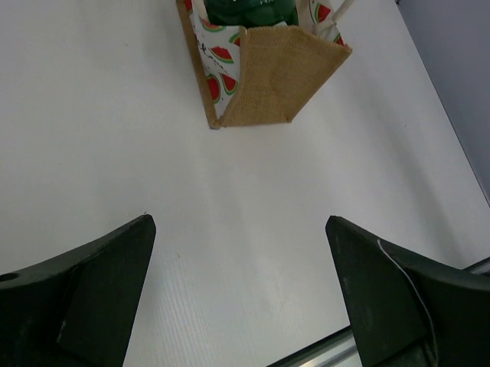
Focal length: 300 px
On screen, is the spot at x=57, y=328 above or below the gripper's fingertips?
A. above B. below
B
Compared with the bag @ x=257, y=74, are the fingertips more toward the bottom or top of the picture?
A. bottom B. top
A
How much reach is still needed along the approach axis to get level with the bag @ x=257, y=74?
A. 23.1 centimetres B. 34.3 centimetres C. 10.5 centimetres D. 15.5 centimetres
A
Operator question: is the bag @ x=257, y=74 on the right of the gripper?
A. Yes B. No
A
